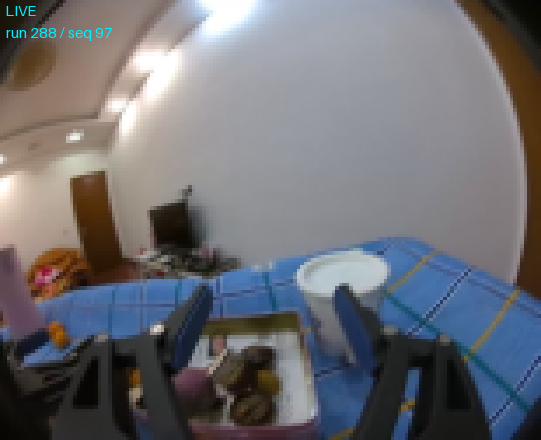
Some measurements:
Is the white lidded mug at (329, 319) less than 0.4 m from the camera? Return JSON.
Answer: {"answer": true}
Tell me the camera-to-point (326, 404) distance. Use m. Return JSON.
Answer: {"answer_m": 0.138}
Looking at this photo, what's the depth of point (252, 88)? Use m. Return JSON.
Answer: {"answer_m": 1.159}
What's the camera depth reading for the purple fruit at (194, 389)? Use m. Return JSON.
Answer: {"answer_m": 0.137}
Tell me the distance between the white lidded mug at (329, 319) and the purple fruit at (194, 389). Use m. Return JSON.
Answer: {"answer_m": 0.142}
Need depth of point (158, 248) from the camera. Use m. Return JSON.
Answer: {"answer_m": 2.190}
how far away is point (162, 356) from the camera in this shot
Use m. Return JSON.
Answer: {"answer_m": 0.060}
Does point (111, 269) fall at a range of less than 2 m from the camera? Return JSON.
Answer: {"answer": false}
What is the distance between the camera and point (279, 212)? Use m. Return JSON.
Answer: {"answer_m": 1.321}
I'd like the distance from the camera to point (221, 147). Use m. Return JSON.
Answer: {"answer_m": 1.439}
